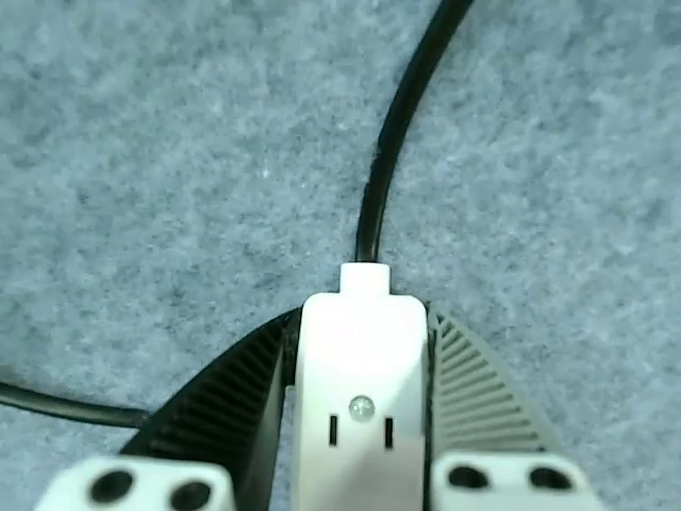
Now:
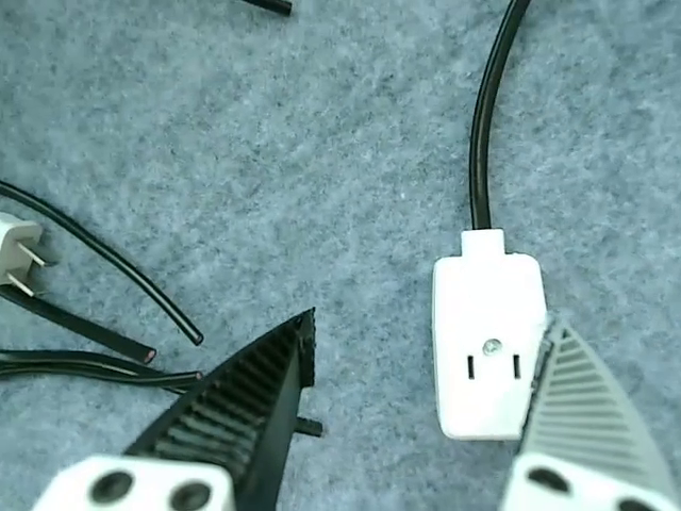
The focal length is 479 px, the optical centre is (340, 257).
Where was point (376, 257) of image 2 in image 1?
[227, 243]
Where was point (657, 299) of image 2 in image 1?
[546, 315]
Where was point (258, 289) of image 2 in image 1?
[59, 268]
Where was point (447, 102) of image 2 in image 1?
[339, 44]
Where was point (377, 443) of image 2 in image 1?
hidden
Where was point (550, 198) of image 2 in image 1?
[456, 196]
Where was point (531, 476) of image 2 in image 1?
on the gripper
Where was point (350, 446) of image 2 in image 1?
hidden
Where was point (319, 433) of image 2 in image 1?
hidden
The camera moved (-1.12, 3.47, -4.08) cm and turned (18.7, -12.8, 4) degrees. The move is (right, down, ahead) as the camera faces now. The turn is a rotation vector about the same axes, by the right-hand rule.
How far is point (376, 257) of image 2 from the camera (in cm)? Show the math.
Same point in image 1: (227, 243)
Lens distortion: small
Without the rotation = (227, 243) rotated by (-18.7, 12.8, -4) degrees = (339, 407)
Disparity in y = 407 - 257 = 150 px
Pixels from centre = 407 - 257 = 150 px
Depth = (focal length * move down - pixels from centre * move ahead) / disparity = (479 * 3.47 - 150 * (-4.08)) / 150 = (1662.13 - (-612)) / 150 = 2274.13 / 150 = 15.2 cm
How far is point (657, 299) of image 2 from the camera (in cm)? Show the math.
Same point in image 1: (546, 315)
Lens distortion: small
Without the rotation = (546, 315) rotated by (-18.7, 12.8, -4) degrees = (732, 486)
Disparity in y = 486 - 299 = 187 px
Pixels from centre = 486 - 257 = 229 px
Depth = (focal length * move down - pixels from centre * move ahead) / disparity = (479 * 3.47 - 229 * (-4.08)) / 187 = (1662.13 - (-934.32)) / 187 = 2596.45 / 187 = 13.9 cm
